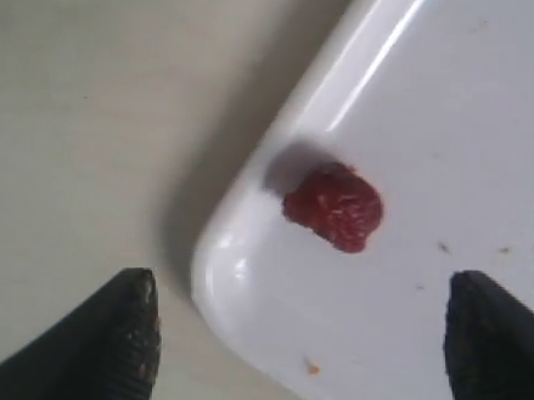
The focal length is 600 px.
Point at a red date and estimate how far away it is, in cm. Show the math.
Location: (332, 204)
Edges: (301, 182), (376, 227)
Apparent size = sqrt((376 - 301)^2 + (227 - 182)^2) = 87 px
Actual size: about 2.6 cm
Depth = focal length * actual size / apparent size = 600 * 2.6 / 87 = 17.9 cm
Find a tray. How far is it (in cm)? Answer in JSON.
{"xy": [522, 122], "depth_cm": 18.4}
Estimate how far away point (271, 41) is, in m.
0.19
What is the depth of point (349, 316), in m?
0.20
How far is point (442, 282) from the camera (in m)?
0.20
